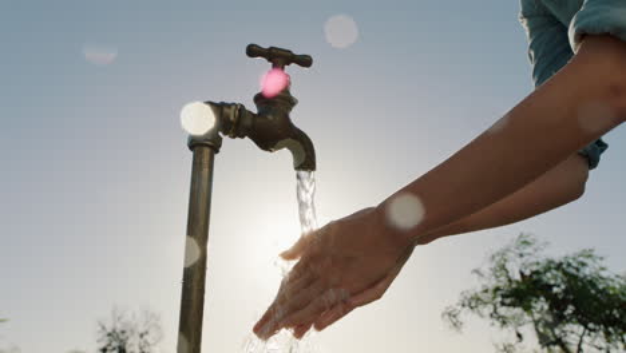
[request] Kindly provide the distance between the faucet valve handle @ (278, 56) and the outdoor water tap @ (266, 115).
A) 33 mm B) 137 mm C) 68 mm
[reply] C) 68 mm
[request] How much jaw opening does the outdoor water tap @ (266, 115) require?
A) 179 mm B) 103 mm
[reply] B) 103 mm
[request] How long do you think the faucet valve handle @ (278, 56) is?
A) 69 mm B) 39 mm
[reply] A) 69 mm
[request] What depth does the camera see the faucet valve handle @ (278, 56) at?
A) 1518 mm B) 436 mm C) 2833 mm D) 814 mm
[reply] D) 814 mm
